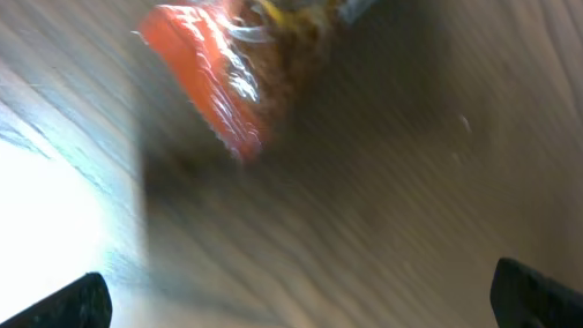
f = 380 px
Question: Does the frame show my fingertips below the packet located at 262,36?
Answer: Yes.

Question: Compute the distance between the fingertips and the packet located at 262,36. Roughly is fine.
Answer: 8cm, roughly.

